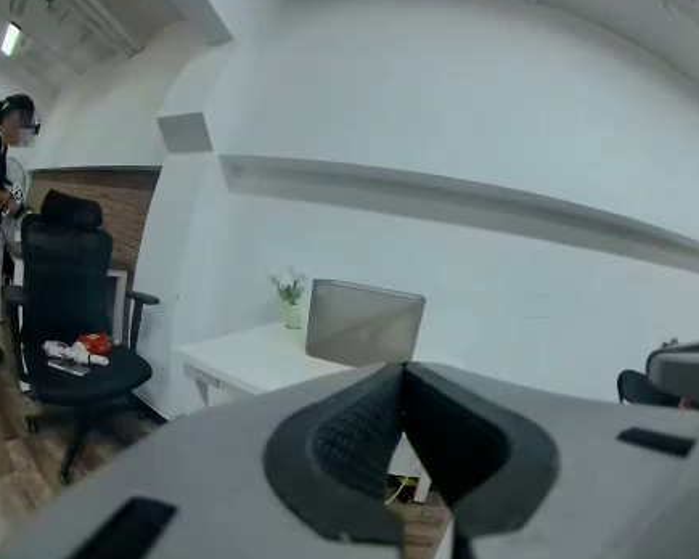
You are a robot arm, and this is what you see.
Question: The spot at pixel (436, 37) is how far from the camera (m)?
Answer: About 0.860 m.

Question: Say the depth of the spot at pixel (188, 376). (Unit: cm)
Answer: About 61.0 cm.

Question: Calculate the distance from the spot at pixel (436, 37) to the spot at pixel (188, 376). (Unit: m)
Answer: About 1.806 m.

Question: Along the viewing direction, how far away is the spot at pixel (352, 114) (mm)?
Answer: About 948 mm.

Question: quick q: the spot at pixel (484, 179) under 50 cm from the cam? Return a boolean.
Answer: False

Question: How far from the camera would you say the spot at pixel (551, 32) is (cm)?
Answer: About 67.5 cm.

